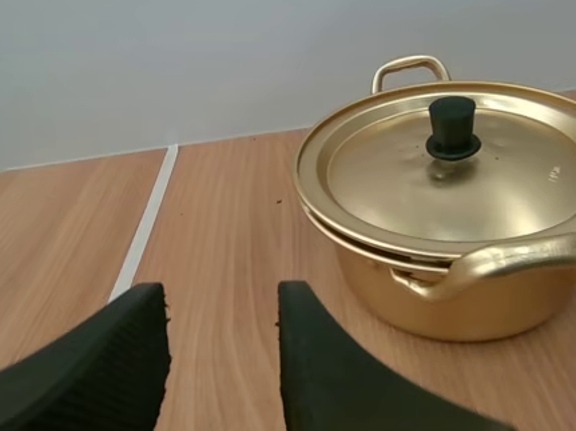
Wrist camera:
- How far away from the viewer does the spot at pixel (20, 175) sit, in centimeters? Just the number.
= 50.9
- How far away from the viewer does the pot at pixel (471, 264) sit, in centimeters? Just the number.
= 20.0
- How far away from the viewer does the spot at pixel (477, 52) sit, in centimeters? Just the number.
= 44.7
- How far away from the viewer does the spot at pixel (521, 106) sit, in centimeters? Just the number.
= 30.7
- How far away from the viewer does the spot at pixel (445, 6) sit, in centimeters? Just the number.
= 42.3
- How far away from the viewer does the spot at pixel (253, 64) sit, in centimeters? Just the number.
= 45.4
